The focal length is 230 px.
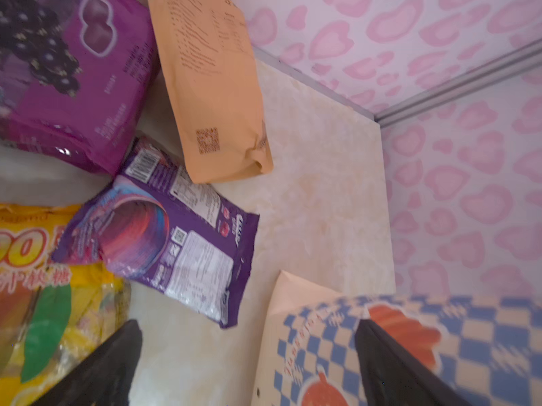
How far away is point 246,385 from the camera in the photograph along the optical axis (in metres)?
0.270

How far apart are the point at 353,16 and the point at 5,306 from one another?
18.77 inches

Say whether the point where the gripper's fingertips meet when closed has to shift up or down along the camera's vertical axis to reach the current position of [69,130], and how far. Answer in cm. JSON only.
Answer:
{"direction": "up", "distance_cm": 9.8}

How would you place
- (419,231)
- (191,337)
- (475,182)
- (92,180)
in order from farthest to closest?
(419,231) → (475,182) → (191,337) → (92,180)

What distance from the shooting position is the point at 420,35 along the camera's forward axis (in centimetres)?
39.5

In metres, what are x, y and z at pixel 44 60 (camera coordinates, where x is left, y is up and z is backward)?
(0.153, 0.090, -0.137)

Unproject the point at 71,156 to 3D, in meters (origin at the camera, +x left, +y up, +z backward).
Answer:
(0.159, 0.035, -0.165)

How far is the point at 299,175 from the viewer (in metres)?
0.379

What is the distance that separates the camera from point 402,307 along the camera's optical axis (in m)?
0.162

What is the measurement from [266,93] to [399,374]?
35.1cm

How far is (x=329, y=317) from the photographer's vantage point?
0.195 meters

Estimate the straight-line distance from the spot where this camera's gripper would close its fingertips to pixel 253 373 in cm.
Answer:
23.6

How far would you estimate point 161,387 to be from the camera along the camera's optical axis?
0.212m

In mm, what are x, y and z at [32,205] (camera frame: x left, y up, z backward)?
(196, -2, -166)

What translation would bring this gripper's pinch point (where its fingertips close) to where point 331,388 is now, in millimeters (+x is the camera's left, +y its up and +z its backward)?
(-53, -72, -73)

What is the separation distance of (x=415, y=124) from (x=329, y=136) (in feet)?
0.915

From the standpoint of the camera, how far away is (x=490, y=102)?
0.495m

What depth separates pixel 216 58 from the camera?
23.8 cm

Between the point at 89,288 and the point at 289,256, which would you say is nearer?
the point at 89,288

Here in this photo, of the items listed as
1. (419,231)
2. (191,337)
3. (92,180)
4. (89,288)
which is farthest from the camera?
(419,231)

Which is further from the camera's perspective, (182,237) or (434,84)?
(434,84)

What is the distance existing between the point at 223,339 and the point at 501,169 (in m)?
0.574

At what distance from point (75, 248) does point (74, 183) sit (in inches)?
2.89

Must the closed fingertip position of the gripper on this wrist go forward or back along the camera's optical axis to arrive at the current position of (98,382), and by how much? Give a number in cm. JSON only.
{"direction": "back", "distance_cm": 3.0}

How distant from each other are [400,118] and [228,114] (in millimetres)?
524

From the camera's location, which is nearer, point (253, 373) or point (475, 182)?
point (253, 373)

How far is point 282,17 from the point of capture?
0.336 meters
